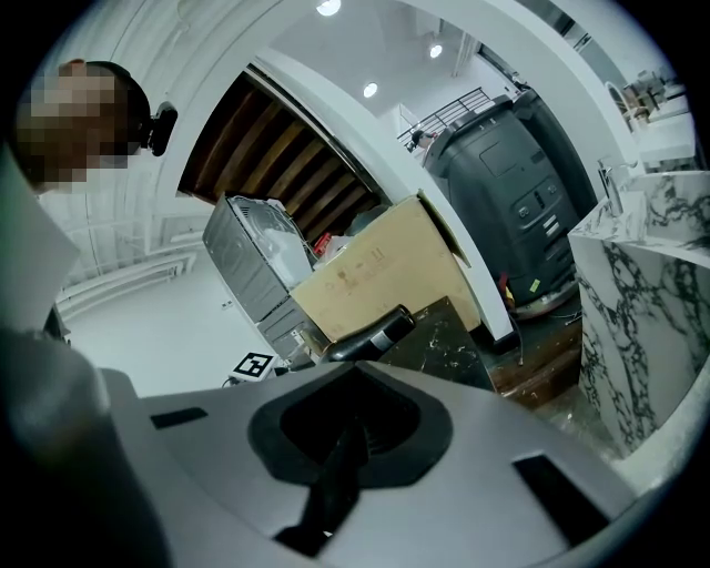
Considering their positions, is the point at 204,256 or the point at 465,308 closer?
the point at 465,308

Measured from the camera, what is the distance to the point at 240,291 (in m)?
1.073

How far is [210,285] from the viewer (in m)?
2.199

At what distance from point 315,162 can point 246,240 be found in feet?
4.156

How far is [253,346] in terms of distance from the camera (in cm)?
229.5

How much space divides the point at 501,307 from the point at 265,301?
4.288ft

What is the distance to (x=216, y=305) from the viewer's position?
7.047 feet

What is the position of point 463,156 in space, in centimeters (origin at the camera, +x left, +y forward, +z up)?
(-47.3, 56.3, 53.7)

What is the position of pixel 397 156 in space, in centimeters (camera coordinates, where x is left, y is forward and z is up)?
(-16.1, 54.7, 46.6)

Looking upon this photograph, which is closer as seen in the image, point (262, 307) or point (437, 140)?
point (437, 140)

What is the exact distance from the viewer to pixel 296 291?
1.871 ft

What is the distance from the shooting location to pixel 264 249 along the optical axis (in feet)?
3.159

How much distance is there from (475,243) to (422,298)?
0.585m

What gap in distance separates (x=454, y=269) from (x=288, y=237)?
3.536ft

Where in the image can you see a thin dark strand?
(333, 477)

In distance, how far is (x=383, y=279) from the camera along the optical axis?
1.537ft

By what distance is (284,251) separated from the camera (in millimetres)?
1052

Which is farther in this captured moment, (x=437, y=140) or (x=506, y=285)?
(x=506, y=285)
